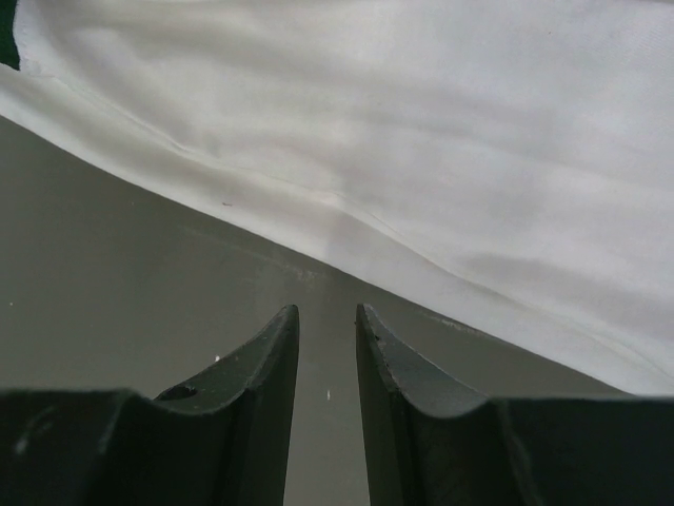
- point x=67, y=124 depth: 7.1 in
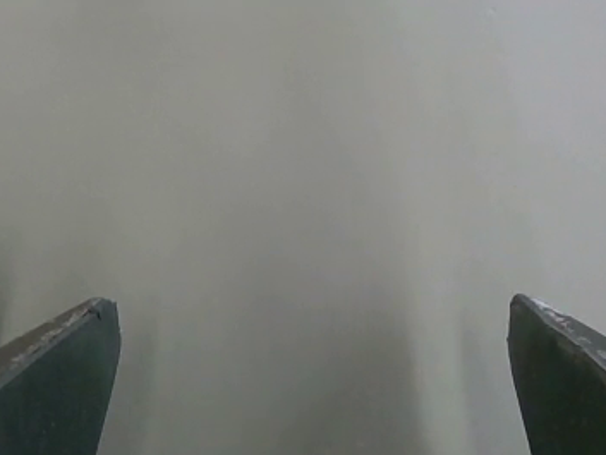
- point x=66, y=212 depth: 8.7 in
